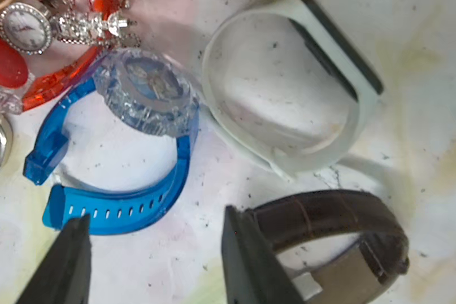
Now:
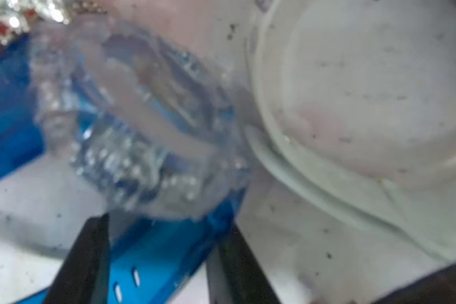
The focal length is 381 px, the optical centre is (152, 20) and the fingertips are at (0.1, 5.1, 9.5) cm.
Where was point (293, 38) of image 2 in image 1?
[231, 62]
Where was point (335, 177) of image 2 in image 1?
[243, 136]
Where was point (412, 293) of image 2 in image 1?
[277, 203]
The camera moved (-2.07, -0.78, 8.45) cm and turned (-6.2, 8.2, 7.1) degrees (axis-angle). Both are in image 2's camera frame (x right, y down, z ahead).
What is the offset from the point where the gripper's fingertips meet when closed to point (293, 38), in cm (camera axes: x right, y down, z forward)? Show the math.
In image 1: (231, 62)
Lens distortion: small
With the camera's turn undone = (231, 62) rotated by (6.2, -8.2, -7.1) degrees = (177, 14)
Parallax in x = 177 - 293 = -116 px
Pixels from centre = 177 - 152 = 25 px
Depth = (focal length * move right - pixels from centre * move ahead) / parallax = (381 * (-2.07) - 25 * 8.45) / (-116) = (-788.67 - 211.25) / (-116) = -999.92 / (-116) = 8.6 cm
Right of the camera = (x - centre x) * depth / focal length = (293 - 152) * 8.6 / 381 = 3.2 cm
Down from the camera = (y - centre y) * depth / focal length = (38 - 20) * 8.6 / 381 = 0.4 cm
Offset = (right, down, depth) - fingertips = (3.2, 0.4, 8.6) - (0.1, 5.1, 9.5) = (3.1, -4.7, -0.9) cm
Would closing now pinch that exact spot? no
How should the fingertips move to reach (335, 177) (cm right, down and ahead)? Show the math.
In image 1: (243, 136)
Lens distortion: small
With the camera's turn undone = (243, 136) rotated by (6.2, -8.2, -7.1) degrees = (196, 82)
Parallax in x = 196 - 335 = -139 px
Pixels from centre = 196 - 152 = 44 px
Depth = (focal length * move right - pixels from centre * move ahead) / parallax = (381 * (-2.07) - 44 * 8.45) / (-139) = (-788.67 - 371.8) / (-139) = -1160.47 / (-139) = 8.3 cm
Right of the camera ≈ 4.0 cm
Down from the camera ≈ 3.2 cm
Offset = (right, down, depth) - fingertips = (4.0, 3.2, 8.3) - (0.1, 5.1, 9.5) = (3.9, -1.9, -1.2) cm
Would closing now pinch that exact spot? no
